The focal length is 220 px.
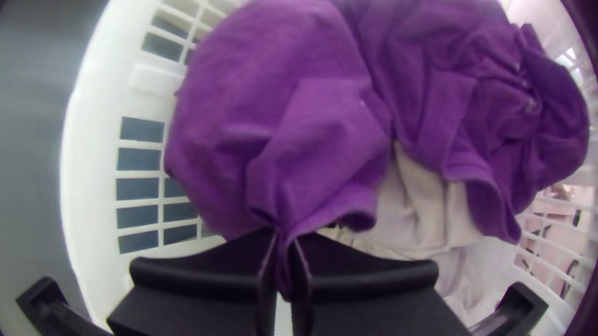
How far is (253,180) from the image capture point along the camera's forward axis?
0.09 metres

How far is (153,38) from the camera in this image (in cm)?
11.6

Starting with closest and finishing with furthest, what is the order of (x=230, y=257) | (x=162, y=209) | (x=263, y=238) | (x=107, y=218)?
(x=230, y=257)
(x=263, y=238)
(x=107, y=218)
(x=162, y=209)

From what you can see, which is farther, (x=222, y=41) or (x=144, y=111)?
(x=144, y=111)

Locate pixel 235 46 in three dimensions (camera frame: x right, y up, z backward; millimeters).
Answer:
(-31, 62, -94)

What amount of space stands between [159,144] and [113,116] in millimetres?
44

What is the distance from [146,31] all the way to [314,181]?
163mm

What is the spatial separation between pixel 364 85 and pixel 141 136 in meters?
0.15

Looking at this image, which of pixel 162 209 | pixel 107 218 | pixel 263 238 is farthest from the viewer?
pixel 162 209

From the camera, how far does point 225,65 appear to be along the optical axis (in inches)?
3.71

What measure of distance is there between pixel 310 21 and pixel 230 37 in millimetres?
42

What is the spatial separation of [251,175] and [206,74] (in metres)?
0.06

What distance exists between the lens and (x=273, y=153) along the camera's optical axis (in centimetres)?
8.5

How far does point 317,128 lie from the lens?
0.277ft

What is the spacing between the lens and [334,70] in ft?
0.32

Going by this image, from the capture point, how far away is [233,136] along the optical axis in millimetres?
87

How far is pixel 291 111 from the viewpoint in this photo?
89 mm

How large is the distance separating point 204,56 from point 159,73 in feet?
0.21

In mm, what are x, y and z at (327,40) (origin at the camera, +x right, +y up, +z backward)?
(15, 63, -94)

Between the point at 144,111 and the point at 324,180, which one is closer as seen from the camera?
the point at 324,180

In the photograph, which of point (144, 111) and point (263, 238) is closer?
point (263, 238)

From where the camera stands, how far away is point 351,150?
0.291 ft

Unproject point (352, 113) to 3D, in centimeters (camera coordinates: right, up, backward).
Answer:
(2.3, 2.3, -8.9)
